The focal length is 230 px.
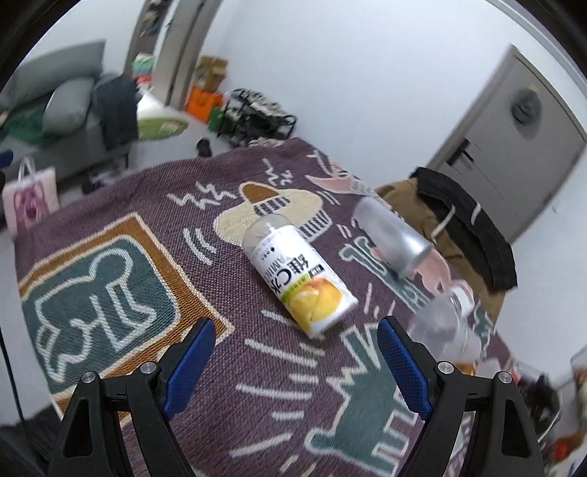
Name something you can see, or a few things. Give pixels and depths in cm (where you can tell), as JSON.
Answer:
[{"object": "patterned cloth", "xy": [140, 208], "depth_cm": 24.5}, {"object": "white-labelled drink bottle", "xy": [299, 276], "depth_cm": 21.3}, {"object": "clear plastic bottle", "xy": [444, 326]}, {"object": "frosted translucent cup", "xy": [395, 238], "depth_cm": 36.7}]

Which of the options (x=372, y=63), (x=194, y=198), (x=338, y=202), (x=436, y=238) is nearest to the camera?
(x=194, y=198)

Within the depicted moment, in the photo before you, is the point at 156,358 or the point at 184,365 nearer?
the point at 184,365

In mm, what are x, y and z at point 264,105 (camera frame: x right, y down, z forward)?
(-229, -1080, 1664)

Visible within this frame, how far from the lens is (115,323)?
15.3 cm

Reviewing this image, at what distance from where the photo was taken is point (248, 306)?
22.9 cm

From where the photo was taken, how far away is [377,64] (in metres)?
1.261

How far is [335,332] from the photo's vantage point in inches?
9.91

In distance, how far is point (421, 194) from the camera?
2.028 ft

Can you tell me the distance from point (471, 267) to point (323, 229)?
1.689 ft

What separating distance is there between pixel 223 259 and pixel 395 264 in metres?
0.273

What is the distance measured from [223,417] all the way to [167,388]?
0.128 meters

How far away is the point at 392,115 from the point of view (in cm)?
139.2

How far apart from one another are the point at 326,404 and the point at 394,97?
1.760m

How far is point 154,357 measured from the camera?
152 millimetres

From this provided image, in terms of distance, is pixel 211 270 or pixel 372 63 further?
pixel 372 63

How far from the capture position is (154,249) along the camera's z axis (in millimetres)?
223

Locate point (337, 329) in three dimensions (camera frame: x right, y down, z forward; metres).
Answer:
(0.052, 0.106, 0.255)
